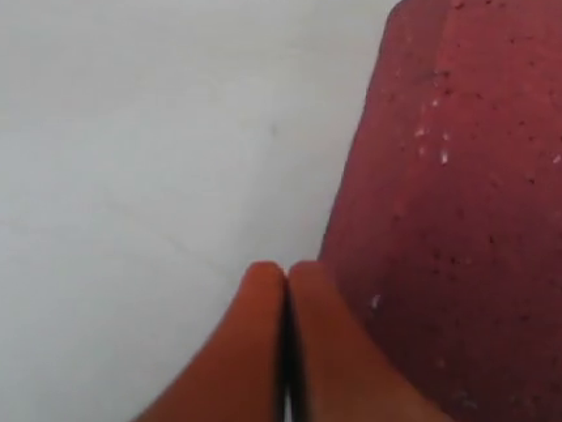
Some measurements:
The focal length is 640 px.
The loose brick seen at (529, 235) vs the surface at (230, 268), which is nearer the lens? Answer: loose brick seen at (529, 235)
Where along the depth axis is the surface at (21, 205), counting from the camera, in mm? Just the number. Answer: 164
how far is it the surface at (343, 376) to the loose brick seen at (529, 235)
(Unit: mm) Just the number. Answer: 73
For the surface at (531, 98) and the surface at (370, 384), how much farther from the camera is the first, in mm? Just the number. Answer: 61
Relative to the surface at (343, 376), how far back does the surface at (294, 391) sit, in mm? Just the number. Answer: 22
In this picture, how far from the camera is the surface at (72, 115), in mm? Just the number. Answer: 169
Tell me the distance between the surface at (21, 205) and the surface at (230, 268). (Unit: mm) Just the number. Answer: 56
